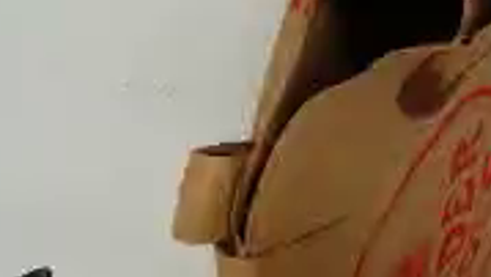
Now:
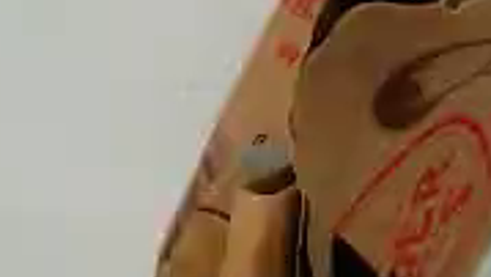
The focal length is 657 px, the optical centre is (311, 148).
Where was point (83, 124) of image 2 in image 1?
[8, 127]
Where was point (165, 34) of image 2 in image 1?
[100, 22]
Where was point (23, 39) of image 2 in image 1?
out of view
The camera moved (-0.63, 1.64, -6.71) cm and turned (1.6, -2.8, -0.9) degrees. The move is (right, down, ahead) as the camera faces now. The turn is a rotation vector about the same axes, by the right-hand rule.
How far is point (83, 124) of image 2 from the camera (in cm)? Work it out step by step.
Same point in image 1: (8, 127)
Lens distortion: small
Without the rotation = (8, 127) rotated by (-1.6, 2.8, 0.9) degrees = (46, 141)
Disparity in x = 46 - 83 = -37 px
Pixels from centre = 46 - 311 = -265 px
Depth = (focal length × move right - pixels from centre × move ahead) / disparity = (657 × (-0.63) - (-265) × (-6.71)) / (-37) = (-413.91 - 1778.15) / (-37) = -2192.06 / (-37) = 59.2 cm
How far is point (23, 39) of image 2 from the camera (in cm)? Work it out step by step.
Same point in image 1: out of view, so can't triangulate
Depth by eye ≈ 57.9 cm
